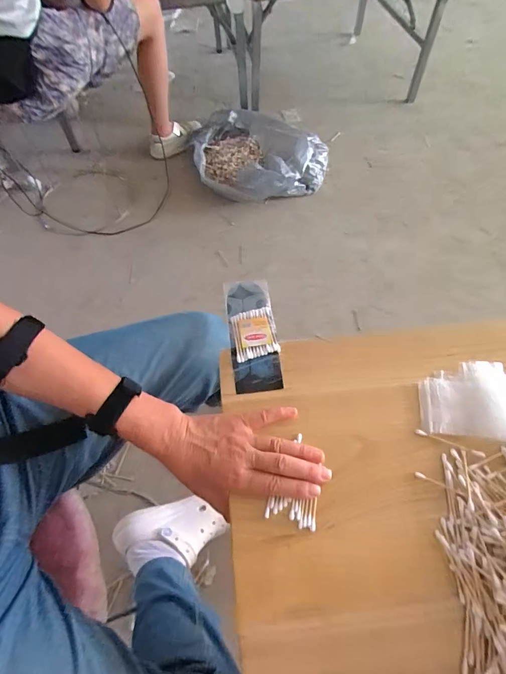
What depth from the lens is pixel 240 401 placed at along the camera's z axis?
1.473ft

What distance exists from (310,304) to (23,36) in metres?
0.967

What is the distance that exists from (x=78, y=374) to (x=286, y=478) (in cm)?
23.8

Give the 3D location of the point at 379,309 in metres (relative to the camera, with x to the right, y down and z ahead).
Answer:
(0.410, -0.090, 1.178)

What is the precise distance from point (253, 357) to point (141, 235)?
3.312 feet

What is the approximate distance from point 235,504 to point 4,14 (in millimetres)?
1065

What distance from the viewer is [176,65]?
1.653 metres

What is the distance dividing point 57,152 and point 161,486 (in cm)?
135.3

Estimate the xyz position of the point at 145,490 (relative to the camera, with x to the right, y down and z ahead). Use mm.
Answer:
(-257, 368, 871)

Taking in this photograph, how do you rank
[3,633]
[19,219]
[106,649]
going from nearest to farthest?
[3,633], [106,649], [19,219]

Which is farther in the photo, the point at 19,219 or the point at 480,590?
the point at 19,219

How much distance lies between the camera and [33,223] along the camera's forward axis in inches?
51.56

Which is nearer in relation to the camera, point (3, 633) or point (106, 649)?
point (3, 633)

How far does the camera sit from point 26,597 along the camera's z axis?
0.364m

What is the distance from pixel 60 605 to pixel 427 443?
1.406 feet

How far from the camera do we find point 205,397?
56.5 centimetres

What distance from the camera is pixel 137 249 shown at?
1250 millimetres

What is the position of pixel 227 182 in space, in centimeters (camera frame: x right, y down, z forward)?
(-9.4, -56.4, 133.1)

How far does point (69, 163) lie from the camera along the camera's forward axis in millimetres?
1467

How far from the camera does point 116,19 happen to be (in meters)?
0.991

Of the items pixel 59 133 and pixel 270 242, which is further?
pixel 59 133

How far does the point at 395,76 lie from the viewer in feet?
5.768

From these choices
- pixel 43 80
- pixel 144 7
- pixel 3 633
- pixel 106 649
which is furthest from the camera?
pixel 144 7
